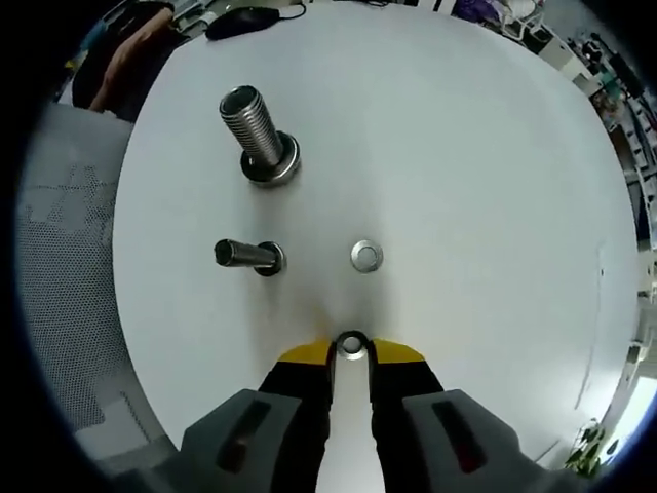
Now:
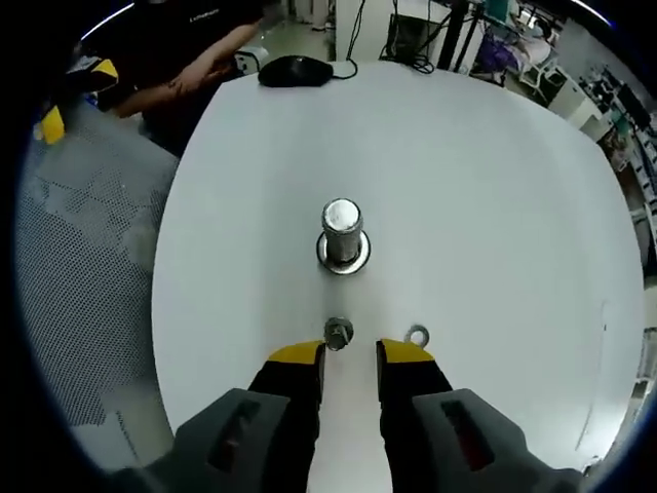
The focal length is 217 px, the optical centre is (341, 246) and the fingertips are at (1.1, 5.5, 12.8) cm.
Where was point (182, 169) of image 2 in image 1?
[134, 134]
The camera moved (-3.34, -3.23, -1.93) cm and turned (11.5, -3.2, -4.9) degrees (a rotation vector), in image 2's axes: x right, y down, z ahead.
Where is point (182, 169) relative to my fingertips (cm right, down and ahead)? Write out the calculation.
In image 1: (134, 134)
Lens distortion: too large to triangulate
Depth by eye ≈ 19.6 cm
Right of the camera ≈ -19.1 cm
Down from the camera ≈ -9.2 cm
From the fingertips = (right, down, depth) - fingertips = (-19.1, -9.2, 19.6) - (1.1, 5.5, 12.8) = (-20.2, -14.7, 6.8) cm
Between the fingers? no
